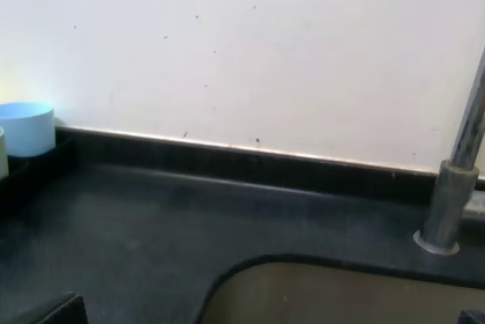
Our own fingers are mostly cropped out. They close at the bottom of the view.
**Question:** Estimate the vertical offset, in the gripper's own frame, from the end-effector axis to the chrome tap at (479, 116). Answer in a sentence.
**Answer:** The up/down offset of the chrome tap at (479, 116) from the tool axis, in the tool frame, is 3cm down.

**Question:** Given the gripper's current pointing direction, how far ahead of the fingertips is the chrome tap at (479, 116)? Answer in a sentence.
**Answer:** The along-axis distance from the fingertips to the chrome tap at (479, 116) works out to 26cm.

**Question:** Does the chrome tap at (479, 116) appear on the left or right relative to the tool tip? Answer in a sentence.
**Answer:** From the hand's current position, the chrome tap at (479, 116) is to the right.

